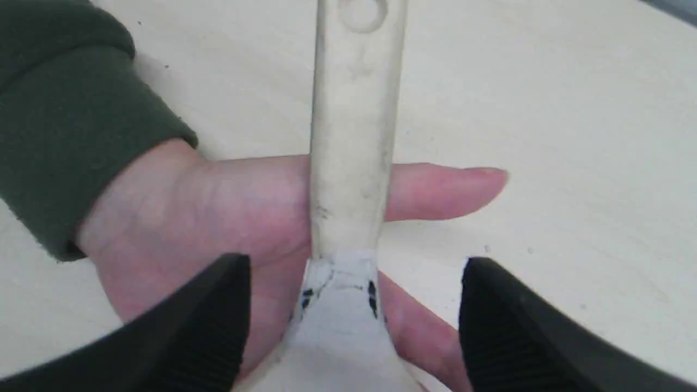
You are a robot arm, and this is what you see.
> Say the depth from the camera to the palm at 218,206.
14.1 cm
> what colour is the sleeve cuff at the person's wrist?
The cuff is dark green.
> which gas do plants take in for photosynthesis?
Carbon dioxide
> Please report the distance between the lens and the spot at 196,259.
14.7 cm
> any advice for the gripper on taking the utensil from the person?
Close slowly and gently on the utensil, keeping the jaws clear of the person's fingers.
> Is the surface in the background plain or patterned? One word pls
Plain
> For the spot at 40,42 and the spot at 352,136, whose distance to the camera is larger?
the spot at 40,42
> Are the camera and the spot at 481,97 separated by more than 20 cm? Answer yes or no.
yes
